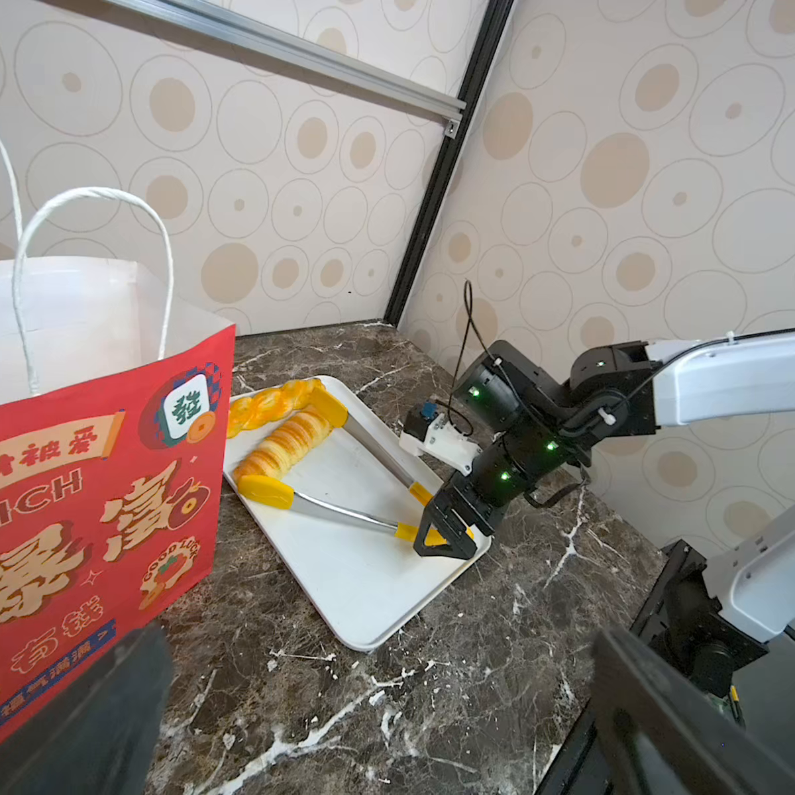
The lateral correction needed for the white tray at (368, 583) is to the left.
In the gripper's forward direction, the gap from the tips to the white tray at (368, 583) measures 11.7 in.
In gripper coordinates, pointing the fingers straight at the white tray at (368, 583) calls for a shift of 0.5 in to the left and 12.4 in down.
